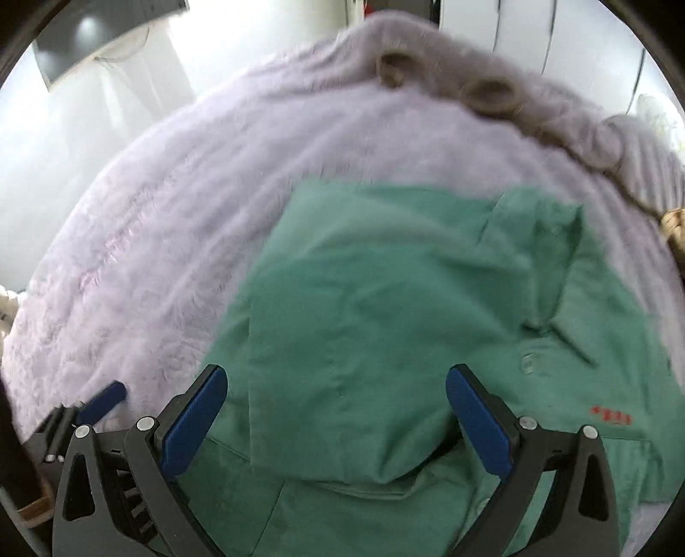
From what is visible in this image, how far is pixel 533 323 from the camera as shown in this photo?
0.158 metres

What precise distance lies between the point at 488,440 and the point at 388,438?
6.8 centimetres

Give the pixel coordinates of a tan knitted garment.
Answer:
[674, 223]

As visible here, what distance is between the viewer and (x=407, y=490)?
0.391ft

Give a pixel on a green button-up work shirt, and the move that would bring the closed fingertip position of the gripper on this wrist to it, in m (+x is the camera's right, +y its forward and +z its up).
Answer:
[385, 309], offset (0.028, 0.028, 0.027)

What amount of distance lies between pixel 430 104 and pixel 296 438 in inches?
18.73

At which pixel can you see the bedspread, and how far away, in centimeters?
(141, 239), 22.1 centimeters

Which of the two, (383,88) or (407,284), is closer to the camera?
(407,284)

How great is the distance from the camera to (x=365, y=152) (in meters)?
0.260

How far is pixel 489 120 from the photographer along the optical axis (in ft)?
1.085

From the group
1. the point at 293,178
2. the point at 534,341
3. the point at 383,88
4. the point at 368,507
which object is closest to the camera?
the point at 368,507

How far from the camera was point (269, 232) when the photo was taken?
21.2cm

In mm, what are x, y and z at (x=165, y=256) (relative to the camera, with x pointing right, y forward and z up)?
(-160, 209, 34)

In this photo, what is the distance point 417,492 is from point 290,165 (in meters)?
0.300

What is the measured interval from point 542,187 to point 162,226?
45.7 cm

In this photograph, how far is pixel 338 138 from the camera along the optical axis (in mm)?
276

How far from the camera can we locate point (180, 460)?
61mm

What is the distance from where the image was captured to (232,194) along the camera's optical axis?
237mm

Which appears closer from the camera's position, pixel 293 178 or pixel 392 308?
pixel 392 308

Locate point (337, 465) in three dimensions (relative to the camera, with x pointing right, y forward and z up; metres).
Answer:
(0.000, 0.121, -0.093)
